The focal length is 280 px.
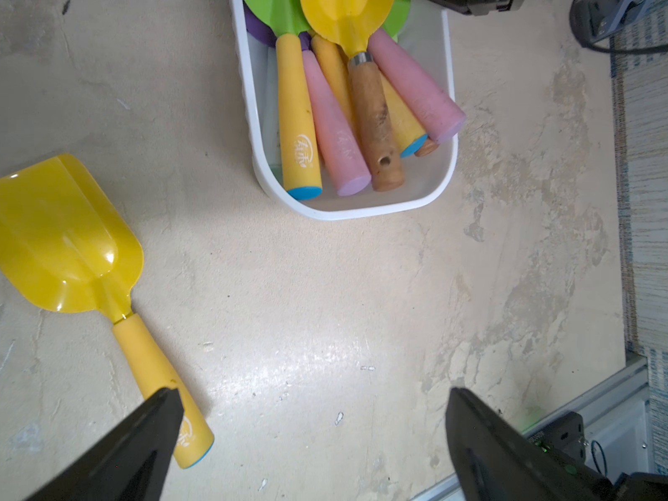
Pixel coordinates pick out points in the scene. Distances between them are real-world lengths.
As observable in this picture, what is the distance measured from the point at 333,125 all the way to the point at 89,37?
0.168 metres

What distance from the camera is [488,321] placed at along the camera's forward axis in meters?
0.349

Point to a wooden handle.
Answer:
(375, 122)

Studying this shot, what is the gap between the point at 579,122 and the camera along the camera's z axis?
42.3 cm

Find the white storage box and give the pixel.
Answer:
[360, 213]

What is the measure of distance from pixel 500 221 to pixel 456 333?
0.459 ft

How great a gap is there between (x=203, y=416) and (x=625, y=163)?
706 millimetres

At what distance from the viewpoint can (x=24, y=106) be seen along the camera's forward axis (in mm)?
155

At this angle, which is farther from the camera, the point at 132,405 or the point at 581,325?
the point at 581,325

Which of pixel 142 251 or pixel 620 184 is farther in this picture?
pixel 620 184

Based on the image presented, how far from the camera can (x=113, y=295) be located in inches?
6.90

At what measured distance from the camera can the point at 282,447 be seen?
0.242m

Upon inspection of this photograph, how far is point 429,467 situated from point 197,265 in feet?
1.024

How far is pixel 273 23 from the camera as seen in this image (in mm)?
180

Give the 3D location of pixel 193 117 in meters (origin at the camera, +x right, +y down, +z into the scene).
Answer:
(-0.105, -0.093, 0.199)

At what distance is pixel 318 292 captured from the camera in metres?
0.251

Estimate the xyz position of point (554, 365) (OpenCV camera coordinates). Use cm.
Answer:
(29.9, 14.6, 40.9)

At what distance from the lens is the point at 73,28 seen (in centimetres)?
16.4
